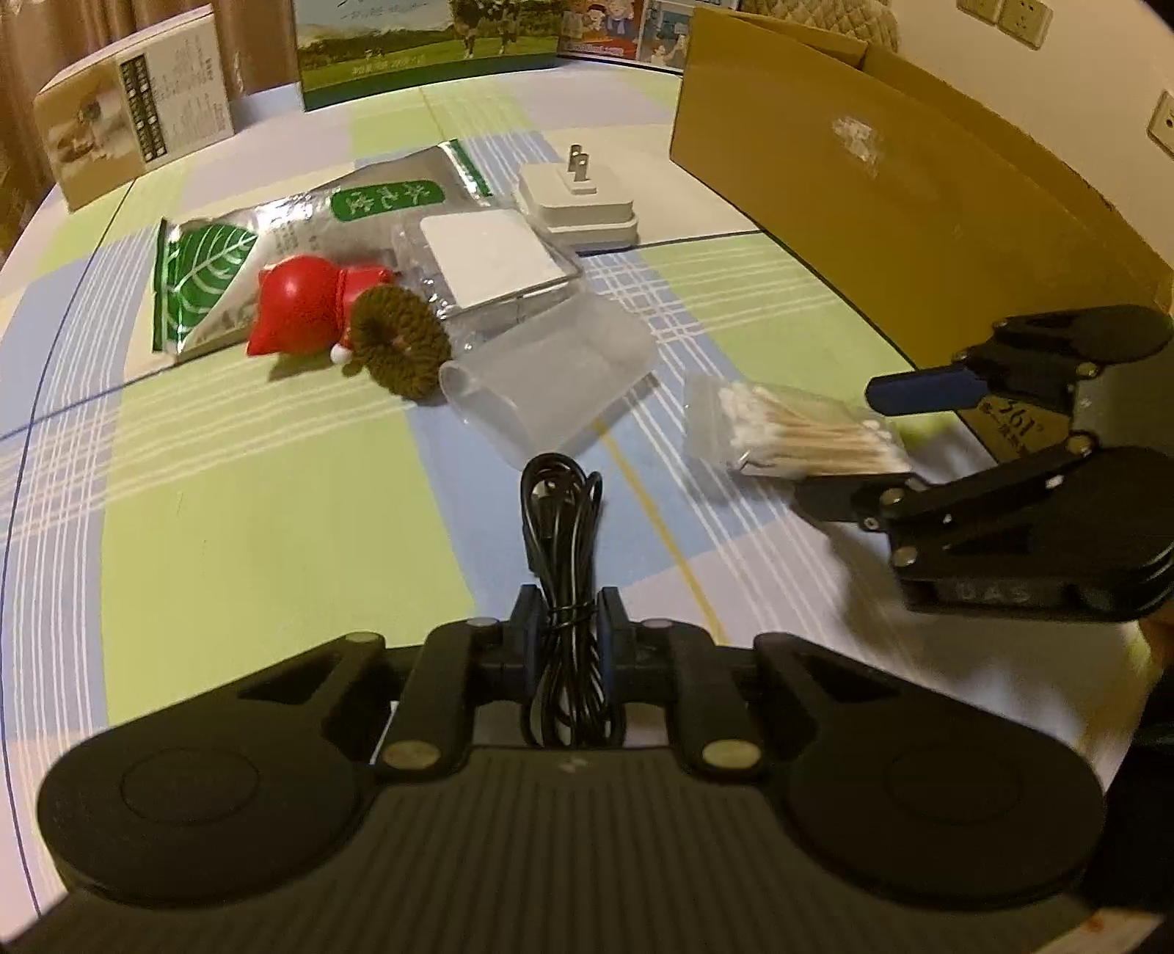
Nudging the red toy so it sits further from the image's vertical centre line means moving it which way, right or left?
left
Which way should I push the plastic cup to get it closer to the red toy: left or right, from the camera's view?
left
